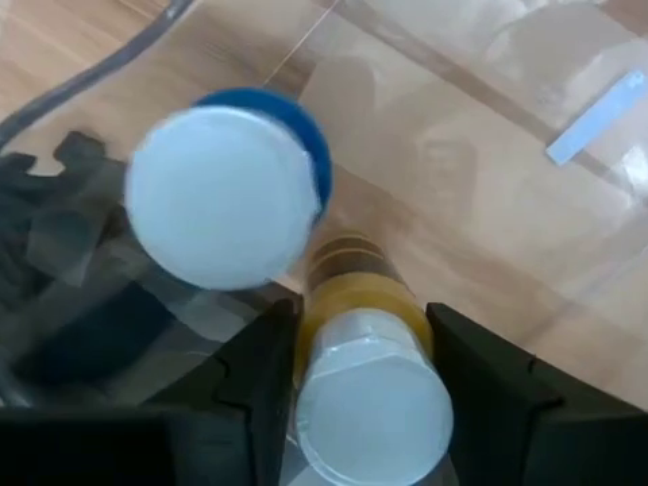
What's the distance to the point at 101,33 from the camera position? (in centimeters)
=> The point at 101,33 sits about 14.7 centimeters away.
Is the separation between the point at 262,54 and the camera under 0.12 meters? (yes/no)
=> no
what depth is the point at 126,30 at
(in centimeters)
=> 14.6 centimeters or so.
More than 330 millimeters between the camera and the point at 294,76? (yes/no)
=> no
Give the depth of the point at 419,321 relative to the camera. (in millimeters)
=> The camera is 92 millimeters from the point at 419,321.
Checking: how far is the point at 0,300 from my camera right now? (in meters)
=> Roughly 0.172 meters.
